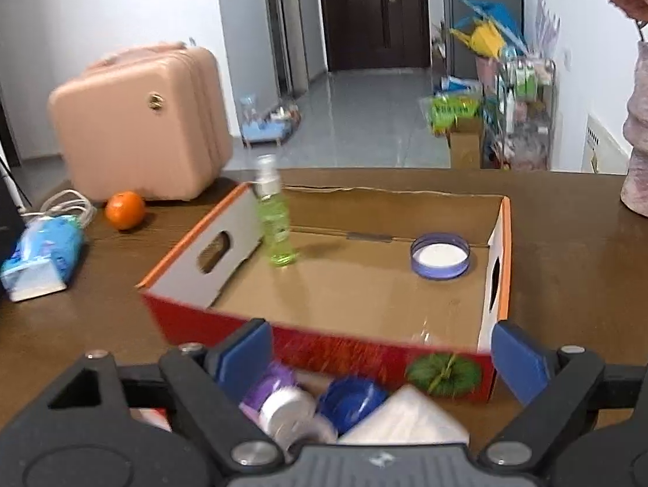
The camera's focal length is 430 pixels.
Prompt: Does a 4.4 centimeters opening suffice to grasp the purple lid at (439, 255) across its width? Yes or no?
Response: No.

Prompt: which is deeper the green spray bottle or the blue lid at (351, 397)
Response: The green spray bottle.

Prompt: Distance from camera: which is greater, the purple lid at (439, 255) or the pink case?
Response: The pink case.

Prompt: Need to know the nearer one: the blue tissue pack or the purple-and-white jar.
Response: The purple-and-white jar.

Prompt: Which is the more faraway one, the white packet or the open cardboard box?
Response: The open cardboard box.

